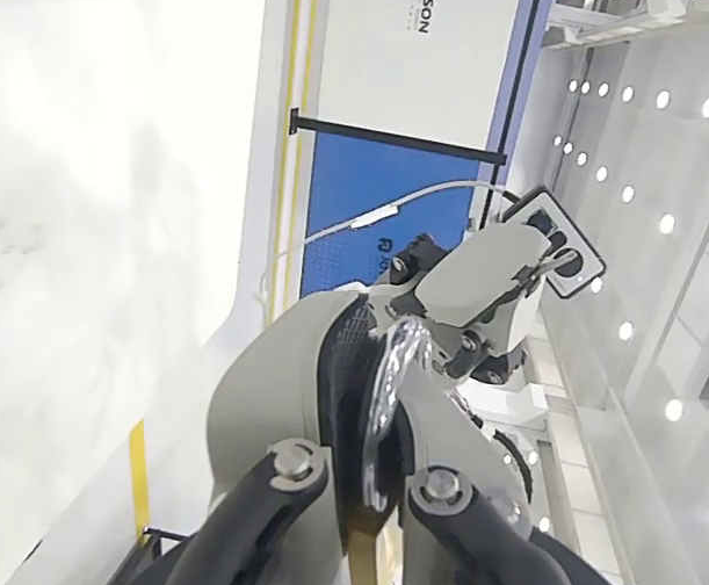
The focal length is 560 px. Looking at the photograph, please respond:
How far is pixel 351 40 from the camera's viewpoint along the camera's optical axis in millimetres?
2716

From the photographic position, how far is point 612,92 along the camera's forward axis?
776.2 cm

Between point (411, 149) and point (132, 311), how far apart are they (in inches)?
101.73

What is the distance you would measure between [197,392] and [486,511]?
256.9 centimetres

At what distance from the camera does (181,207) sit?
0.485 meters

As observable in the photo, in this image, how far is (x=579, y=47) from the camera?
8179 millimetres

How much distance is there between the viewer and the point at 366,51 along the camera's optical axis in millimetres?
2719

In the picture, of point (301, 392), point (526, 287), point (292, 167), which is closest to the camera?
point (301, 392)

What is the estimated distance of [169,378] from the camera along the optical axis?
21.51 inches

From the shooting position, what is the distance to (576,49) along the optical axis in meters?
8.169

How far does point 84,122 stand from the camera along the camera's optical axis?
12.79 inches

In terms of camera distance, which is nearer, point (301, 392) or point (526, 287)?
point (301, 392)

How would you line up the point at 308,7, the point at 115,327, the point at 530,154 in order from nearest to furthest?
the point at 115,327 < the point at 308,7 < the point at 530,154

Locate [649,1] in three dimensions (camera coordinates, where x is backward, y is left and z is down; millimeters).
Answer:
(-6337, -3353, -3317)

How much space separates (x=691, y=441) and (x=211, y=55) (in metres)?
6.347

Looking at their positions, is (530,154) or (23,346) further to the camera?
(530,154)

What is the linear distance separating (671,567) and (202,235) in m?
6.201

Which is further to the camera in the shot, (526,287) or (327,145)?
(327,145)

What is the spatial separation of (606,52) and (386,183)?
6723 millimetres

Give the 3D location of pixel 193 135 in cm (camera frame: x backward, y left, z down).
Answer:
(-47.3, 13.2, -12.8)

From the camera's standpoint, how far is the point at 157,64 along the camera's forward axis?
0.391 m

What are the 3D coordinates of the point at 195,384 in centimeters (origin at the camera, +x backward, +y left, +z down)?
(-246.0, 70.2, 40.8)

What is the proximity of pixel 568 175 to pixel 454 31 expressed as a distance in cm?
619.6
